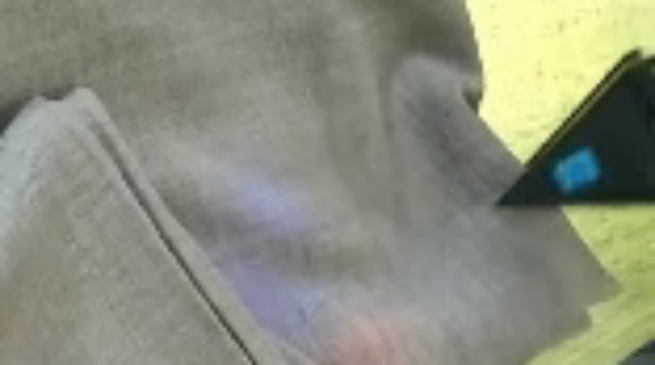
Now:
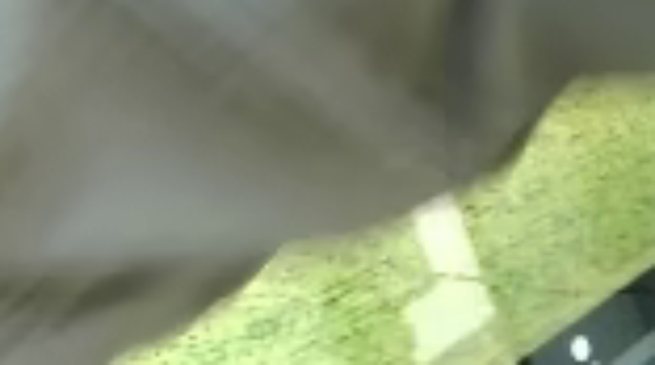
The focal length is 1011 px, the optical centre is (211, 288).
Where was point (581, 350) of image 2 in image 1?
out of view
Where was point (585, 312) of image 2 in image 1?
out of view
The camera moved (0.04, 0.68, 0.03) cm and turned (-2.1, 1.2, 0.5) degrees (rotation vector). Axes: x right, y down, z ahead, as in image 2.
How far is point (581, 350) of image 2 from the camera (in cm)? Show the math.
In image 1: out of view, so can't triangulate
Depth ≈ 46.8 cm
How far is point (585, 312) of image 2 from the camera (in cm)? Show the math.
In image 1: out of view, so can't triangulate
Depth ≈ 46.7 cm
